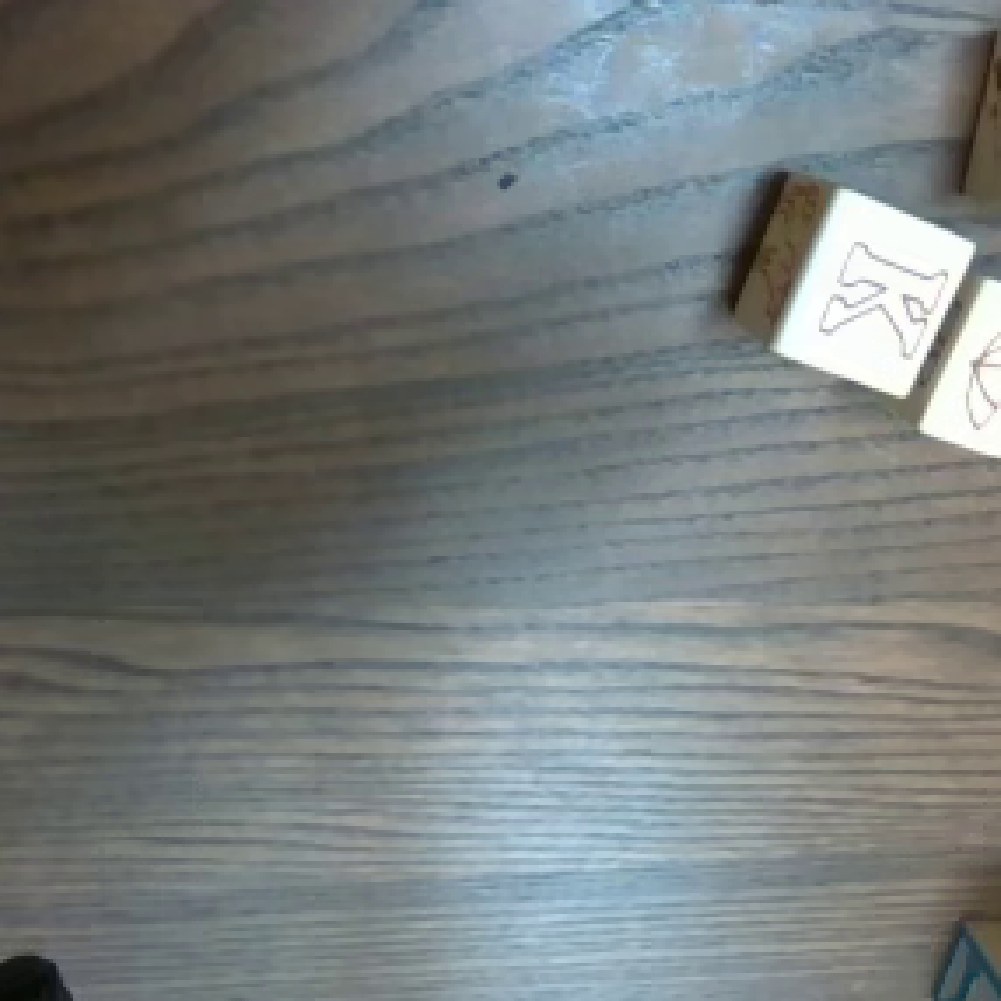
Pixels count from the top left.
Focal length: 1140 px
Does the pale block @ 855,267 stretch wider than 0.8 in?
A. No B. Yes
B. Yes
